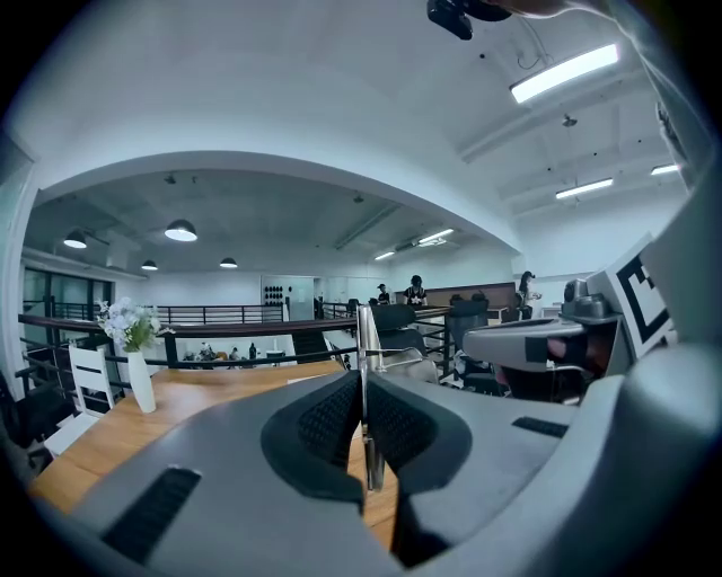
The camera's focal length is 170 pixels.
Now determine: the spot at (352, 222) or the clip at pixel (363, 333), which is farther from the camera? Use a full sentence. Of the pair the spot at (352, 222) and the clip at pixel (363, 333), the one farther out is the spot at (352, 222).
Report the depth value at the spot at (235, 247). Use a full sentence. Along the camera's viewing axis, the spot at (235, 247) is 4.65 meters out.
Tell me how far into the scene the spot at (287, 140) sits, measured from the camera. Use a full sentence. The distance between the lens and the spot at (287, 140) is 0.96 meters.
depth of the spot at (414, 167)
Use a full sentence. In this image, the depth of the spot at (414, 167) is roughly 1.57 meters.
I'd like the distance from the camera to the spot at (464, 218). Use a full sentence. Measured from the camera, the spot at (464, 218) is 1.90 meters away.
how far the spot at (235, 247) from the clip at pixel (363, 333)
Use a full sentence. Taking depth into account, the spot at (235, 247) and the clip at pixel (363, 333) are 6.11 meters apart.
